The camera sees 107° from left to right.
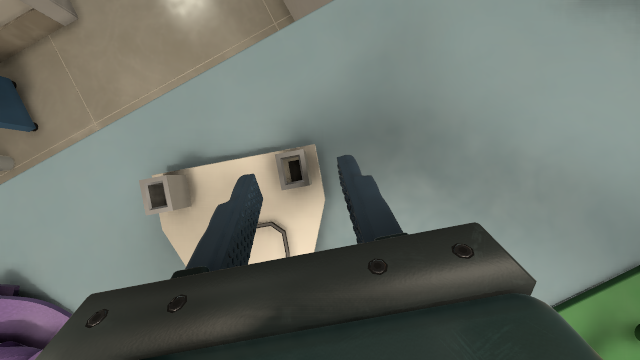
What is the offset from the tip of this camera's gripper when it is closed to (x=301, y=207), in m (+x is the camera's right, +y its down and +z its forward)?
(-0.003, 0.025, 0.059)

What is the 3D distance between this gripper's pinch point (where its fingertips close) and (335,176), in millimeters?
80

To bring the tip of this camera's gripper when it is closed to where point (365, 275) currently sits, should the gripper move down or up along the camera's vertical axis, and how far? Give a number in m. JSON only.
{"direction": "down", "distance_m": 0.024}

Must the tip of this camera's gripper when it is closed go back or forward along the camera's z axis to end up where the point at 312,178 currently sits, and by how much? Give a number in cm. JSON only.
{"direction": "forward", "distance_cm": 5.8}

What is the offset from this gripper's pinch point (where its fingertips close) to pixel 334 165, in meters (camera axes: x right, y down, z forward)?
(0.027, -0.013, 0.075)

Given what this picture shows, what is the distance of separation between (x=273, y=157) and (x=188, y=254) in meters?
0.12

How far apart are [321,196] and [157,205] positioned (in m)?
0.14

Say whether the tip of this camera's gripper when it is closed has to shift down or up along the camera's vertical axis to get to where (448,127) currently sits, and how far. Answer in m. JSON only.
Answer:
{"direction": "up", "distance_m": 0.048}

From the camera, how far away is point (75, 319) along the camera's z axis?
61 millimetres

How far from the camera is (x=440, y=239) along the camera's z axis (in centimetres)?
6.2

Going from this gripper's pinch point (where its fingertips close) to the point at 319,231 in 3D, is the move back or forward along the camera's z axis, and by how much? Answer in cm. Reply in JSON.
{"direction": "forward", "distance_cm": 7.7}

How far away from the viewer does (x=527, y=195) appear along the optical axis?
0.22m

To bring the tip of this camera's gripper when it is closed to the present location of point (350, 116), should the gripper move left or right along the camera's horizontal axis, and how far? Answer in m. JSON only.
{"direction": "right", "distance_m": 0.042}

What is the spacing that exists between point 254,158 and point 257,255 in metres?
0.09

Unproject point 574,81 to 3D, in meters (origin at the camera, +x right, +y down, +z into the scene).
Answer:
(0.233, -0.090, 0.219)

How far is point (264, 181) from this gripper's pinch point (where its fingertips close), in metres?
0.07

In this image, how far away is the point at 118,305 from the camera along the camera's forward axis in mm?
62

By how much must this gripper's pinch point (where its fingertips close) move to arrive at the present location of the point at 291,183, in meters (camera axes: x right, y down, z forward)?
(-0.009, 0.004, 0.033)

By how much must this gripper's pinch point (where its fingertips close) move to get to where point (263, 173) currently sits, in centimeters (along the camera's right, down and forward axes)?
(-3.6, -0.5, 5.9)

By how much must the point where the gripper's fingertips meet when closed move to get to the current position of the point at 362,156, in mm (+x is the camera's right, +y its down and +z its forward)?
(54, -21, 74)
